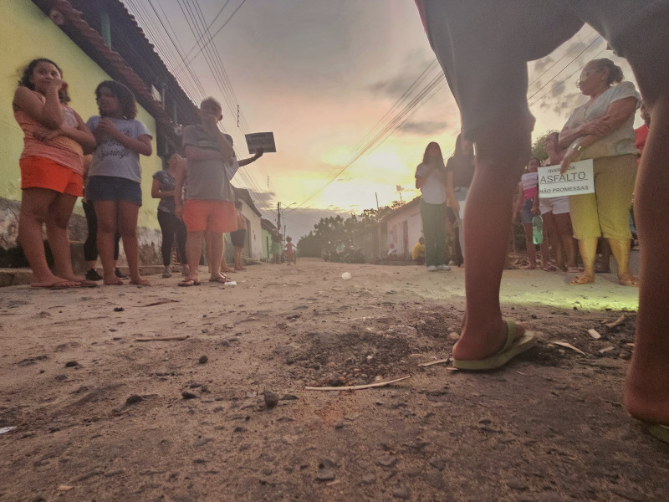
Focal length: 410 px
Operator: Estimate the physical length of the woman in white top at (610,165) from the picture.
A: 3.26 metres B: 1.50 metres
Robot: B
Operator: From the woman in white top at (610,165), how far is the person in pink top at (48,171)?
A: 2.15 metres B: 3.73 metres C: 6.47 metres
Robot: B
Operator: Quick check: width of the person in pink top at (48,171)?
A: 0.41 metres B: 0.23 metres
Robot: A
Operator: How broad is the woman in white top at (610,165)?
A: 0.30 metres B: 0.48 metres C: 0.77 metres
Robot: B
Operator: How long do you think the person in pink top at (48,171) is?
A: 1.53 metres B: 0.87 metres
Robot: A
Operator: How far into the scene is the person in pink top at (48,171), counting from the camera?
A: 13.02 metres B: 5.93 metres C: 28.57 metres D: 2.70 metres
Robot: D
